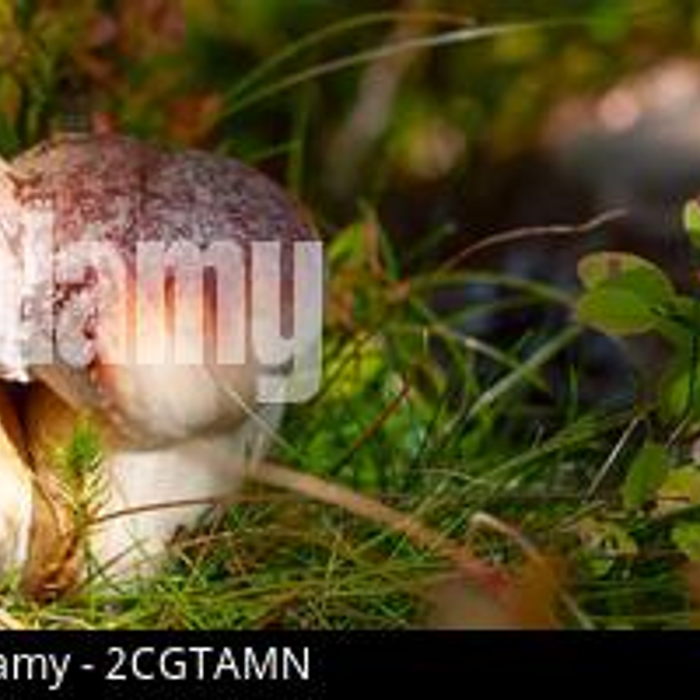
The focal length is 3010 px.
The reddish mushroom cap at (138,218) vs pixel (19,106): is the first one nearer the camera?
Yes

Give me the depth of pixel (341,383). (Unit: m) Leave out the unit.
0.769

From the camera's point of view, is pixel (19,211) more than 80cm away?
No

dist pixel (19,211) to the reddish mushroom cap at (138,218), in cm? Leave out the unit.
2.5

